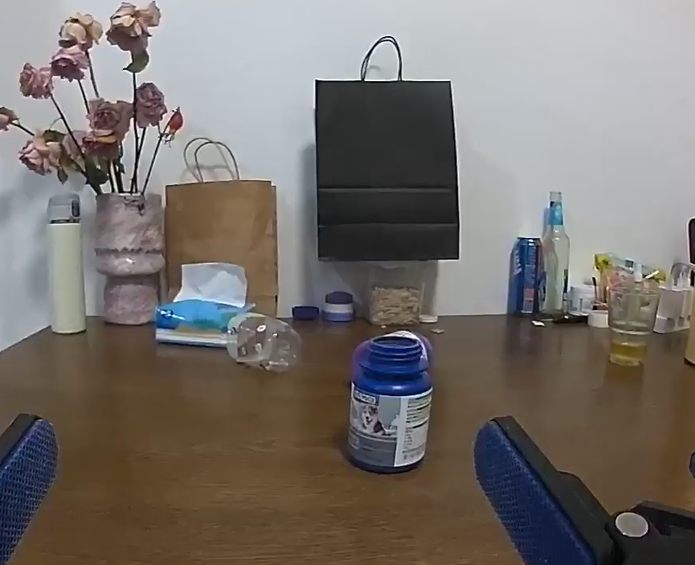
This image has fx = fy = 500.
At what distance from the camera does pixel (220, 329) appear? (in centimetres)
I'd estimate 70.0 cm.
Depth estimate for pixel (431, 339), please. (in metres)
Its depth is about 0.813 m.
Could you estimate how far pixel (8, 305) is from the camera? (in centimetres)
Estimated at 87.8 cm.
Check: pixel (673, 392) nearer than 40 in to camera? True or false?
true
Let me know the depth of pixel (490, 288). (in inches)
41.2 in, roughly.
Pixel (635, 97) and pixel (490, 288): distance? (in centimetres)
roughly 64.5 cm
